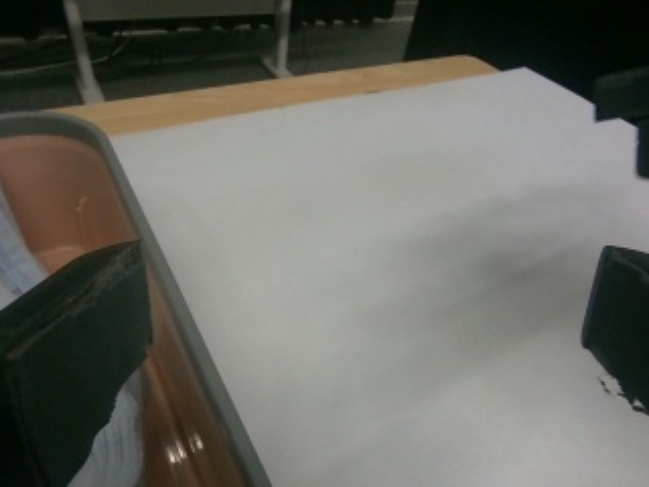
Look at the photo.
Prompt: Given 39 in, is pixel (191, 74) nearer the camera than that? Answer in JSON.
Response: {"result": false}

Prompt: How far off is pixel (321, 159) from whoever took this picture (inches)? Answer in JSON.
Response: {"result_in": 15.2}

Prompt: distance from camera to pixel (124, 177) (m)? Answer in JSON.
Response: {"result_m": 0.198}

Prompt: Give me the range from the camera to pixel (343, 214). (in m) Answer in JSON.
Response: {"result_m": 0.339}

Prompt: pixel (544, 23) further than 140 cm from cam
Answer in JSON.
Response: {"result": false}

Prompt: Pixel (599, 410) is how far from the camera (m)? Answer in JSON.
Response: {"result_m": 0.247}

